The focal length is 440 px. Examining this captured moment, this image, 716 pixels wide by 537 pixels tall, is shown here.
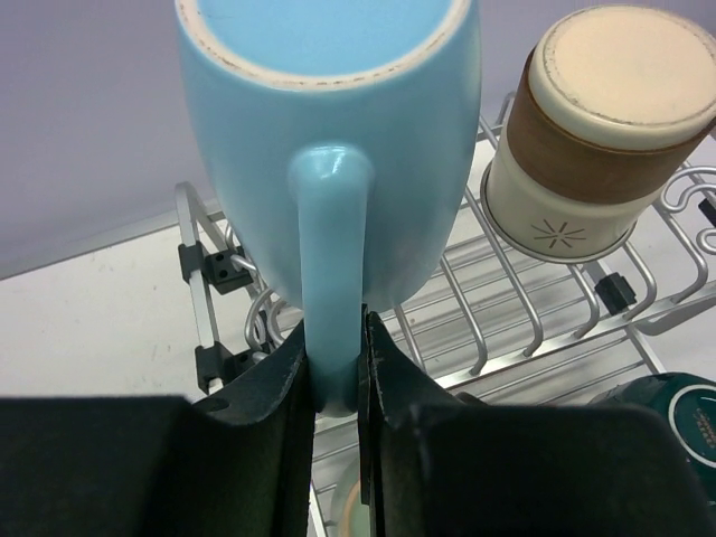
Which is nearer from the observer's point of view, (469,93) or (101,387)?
(469,93)

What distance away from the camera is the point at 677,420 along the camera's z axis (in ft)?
0.823

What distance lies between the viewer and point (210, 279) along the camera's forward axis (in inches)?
8.56

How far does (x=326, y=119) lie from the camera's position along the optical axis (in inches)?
3.20

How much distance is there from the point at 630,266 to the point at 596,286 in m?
0.109

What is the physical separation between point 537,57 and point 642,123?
44 millimetres

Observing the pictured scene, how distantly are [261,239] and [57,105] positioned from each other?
0.395 metres

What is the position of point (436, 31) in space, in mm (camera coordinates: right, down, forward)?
(14, -46, 83)

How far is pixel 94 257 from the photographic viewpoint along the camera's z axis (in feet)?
1.698

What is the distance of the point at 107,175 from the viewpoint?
463mm

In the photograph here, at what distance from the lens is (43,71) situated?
35.5cm

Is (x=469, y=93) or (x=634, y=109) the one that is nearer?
(x=469, y=93)

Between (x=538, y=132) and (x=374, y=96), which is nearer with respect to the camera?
(x=374, y=96)

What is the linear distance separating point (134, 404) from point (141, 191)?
1.751ft

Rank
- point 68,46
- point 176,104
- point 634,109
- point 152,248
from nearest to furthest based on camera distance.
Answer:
1. point 634,109
2. point 68,46
3. point 176,104
4. point 152,248

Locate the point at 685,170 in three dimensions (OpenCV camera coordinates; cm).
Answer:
(16.9, -5.3, 22.7)

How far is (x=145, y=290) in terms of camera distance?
0.493m

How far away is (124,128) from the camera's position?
1.391ft

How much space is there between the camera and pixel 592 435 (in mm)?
33

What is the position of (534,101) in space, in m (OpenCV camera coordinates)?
(0.062, -0.062, 0.158)

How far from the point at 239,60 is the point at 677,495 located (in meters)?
0.088

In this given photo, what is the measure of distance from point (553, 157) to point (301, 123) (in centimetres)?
11.6

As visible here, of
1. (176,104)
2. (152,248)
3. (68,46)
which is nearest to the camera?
(68,46)
